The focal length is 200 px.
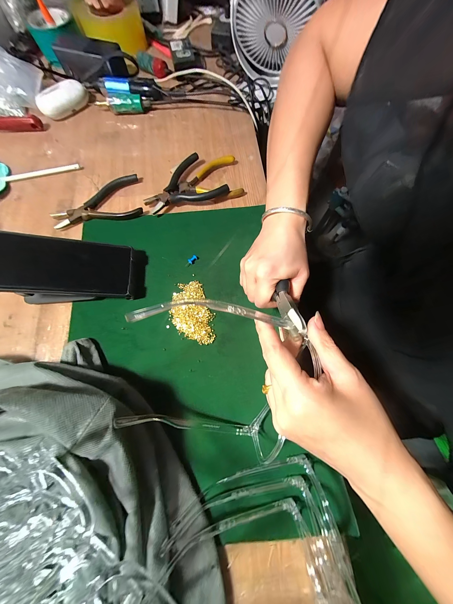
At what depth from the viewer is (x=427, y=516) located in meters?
0.116

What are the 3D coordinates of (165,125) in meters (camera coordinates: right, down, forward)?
(-0.116, -0.337, 0.388)

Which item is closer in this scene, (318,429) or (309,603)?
(318,429)

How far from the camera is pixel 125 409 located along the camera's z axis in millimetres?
198

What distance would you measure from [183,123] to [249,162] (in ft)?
0.513

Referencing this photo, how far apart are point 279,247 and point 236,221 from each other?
0.447ft

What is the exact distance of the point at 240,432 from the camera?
0.764 ft

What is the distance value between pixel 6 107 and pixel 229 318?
0.589m

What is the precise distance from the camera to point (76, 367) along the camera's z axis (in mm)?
229

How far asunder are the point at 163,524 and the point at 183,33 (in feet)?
2.895

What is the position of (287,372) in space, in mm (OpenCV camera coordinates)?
(41, 48, 137)

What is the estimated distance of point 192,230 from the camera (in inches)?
12.61

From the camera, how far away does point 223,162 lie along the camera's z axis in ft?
1.154

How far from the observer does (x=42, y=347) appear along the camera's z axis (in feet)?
0.893

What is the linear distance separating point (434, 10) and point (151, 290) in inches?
13.60

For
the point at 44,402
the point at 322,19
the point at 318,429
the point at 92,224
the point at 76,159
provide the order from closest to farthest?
the point at 318,429 < the point at 44,402 < the point at 322,19 < the point at 92,224 < the point at 76,159

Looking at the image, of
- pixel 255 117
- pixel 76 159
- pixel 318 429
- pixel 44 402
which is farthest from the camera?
pixel 255 117

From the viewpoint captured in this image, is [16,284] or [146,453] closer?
[146,453]

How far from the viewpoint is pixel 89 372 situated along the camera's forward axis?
0.755 feet

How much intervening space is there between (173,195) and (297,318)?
0.273 metres

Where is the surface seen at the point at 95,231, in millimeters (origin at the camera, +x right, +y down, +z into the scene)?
(-209, -113, 324)

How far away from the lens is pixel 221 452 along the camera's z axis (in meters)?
0.237
